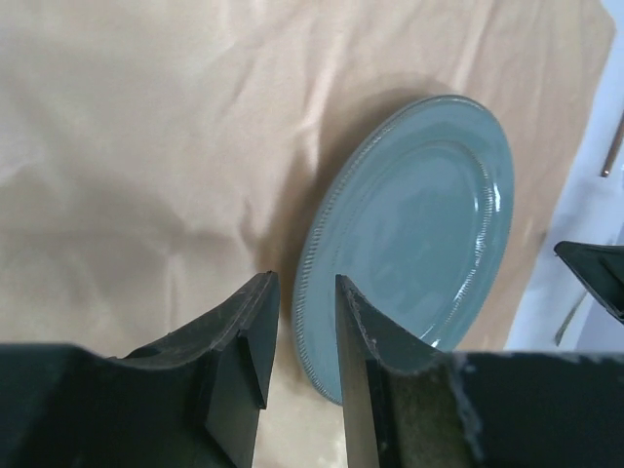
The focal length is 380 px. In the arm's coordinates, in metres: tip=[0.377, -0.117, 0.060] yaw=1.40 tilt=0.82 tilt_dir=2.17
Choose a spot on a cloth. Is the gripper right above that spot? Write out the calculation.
Cloth: pixel (178, 134)
Spot straight below the gripper: (243, 241)
Gap right in the image: about -0.026 m
Gap up in the image: about 0.052 m
Image right, in the arm's axes = (cos(yaw), sin(yaw)) = (cos(1.40), sin(1.40)) = (0.170, 0.985)
Image up, in the arm's axes = (-sin(yaw), cos(yaw)) = (-0.985, 0.170)
Move = gap right * image right + gap up * image up = -0.026 * (0.170, 0.985) + 0.052 * (-0.985, 0.170) = (-0.056, -0.017) m
Target = tip + move = (0.377, -0.117) + (-0.056, -0.017) = (0.321, -0.134) m
Length of the move = sqrt((-0.056)^2 + (-0.017)^2) = 0.059 m
Lined up (within 0.02 m)? 0.059 >= 0.02, so no
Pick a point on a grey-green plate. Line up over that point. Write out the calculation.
Grey-green plate: pixel (412, 221)
Spot straight below the gripper: (243, 241)
Gap right in the image: about 0.123 m
Gap up in the image: about -0.012 m, ignoring height (the point only appears above the landing spot because of the viewpoint)
Image right, in the arm's axes = (cos(yaw), sin(yaw)) = (cos(1.40), sin(1.40)) = (0.170, 0.985)
Image up, in the arm's axes = (-sin(yaw), cos(yaw)) = (-0.985, 0.170)
Move = gap right * image right + gap up * image up = 0.123 * (0.170, 0.985) + (-0.012) * (-0.985, 0.170) = (0.033, 0.119) m
Target = tip + move = (0.377, -0.117) + (0.033, 0.119) = (0.410, 0.002) m
Length of the move = sqrt(0.033^2 + 0.119^2) = 0.123 m
Lined up before moving (within 0.02 m)? 0.123 >= 0.02, so no
